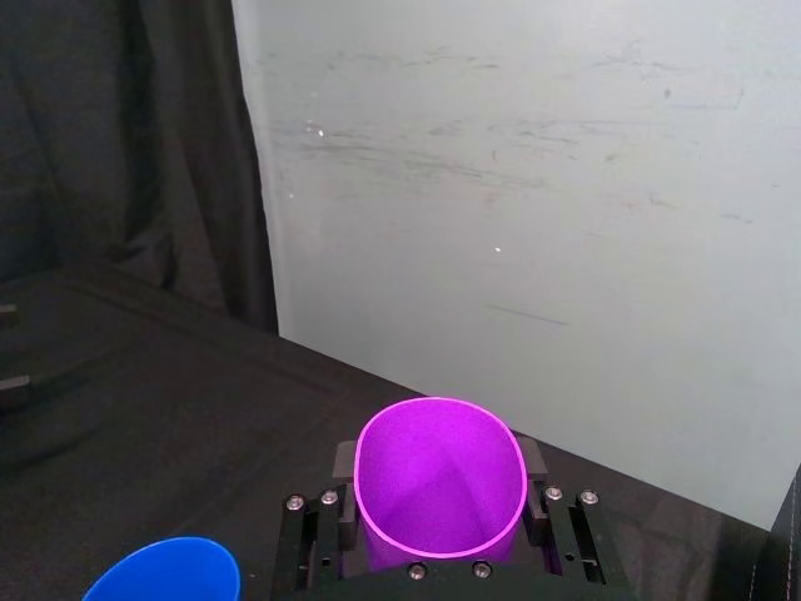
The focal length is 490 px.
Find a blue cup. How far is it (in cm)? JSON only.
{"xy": [190, 569], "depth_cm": 23.0}
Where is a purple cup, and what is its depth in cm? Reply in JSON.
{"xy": [441, 481], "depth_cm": 19.1}
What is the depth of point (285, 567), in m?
0.136
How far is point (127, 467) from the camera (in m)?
0.377
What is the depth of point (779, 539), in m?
0.248
